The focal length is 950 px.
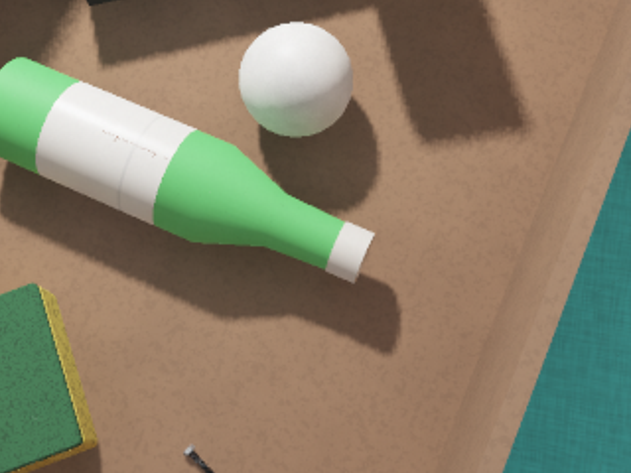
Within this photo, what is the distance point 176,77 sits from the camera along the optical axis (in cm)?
58.9

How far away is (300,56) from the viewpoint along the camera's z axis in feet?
1.701

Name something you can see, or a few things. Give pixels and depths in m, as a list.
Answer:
- ball (296, 79): 0.518 m
- bottle (154, 168): 0.513 m

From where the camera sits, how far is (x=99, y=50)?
1.950ft

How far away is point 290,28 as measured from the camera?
53.0 cm

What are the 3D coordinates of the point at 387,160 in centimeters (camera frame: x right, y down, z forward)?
(4.3, -4.6, 57.3)

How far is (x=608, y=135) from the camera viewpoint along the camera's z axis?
39.8 centimetres

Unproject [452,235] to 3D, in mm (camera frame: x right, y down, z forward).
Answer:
(80, -1, 561)

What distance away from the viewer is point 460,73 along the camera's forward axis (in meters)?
0.584

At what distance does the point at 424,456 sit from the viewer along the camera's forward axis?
0.534 m

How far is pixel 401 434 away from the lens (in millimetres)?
537
